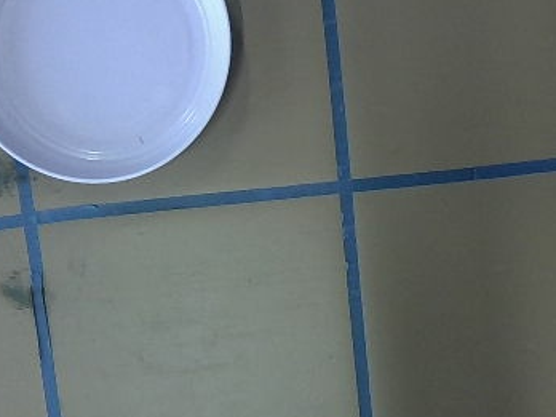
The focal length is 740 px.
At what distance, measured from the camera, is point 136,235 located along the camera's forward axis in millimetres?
567

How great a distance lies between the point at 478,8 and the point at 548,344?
0.848ft

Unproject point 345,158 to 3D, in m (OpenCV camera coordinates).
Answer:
(0.051, -0.037, 0.554)

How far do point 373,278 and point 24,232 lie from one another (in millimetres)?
267

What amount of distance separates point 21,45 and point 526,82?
374mm

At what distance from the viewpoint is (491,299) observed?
554 mm

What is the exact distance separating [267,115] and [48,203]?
17.9 centimetres

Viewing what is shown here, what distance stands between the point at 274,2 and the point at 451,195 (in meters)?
0.195

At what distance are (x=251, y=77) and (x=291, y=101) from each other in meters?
0.035

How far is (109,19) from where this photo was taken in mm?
556

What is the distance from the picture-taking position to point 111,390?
0.576m

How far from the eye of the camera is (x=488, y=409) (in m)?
0.558

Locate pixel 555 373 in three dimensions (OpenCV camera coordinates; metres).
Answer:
(0.213, 0.127, 0.554)

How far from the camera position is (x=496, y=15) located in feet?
1.777

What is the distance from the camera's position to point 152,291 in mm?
569

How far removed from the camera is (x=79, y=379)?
0.577 meters

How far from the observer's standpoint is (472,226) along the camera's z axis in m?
0.551

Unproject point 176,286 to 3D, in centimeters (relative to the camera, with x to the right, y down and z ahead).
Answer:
(-7.7, 6.0, 56.8)
